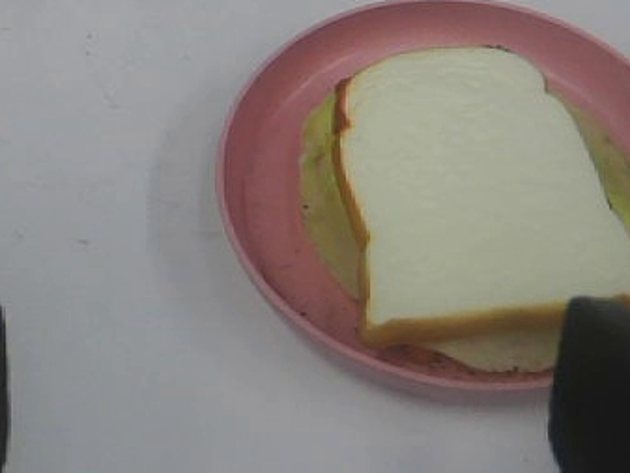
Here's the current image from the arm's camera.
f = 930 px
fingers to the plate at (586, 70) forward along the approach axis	32.7 cm
